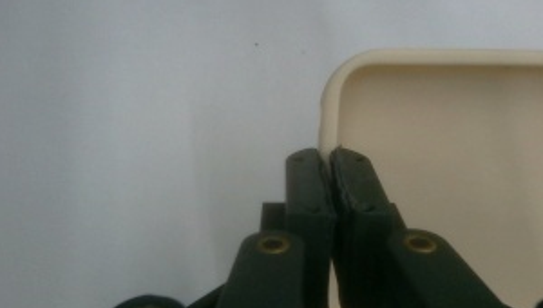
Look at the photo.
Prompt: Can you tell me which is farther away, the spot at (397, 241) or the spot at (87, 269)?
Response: The spot at (87, 269) is the more distant one.

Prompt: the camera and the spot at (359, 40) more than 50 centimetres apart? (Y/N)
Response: N

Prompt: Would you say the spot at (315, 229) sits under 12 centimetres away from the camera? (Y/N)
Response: Y

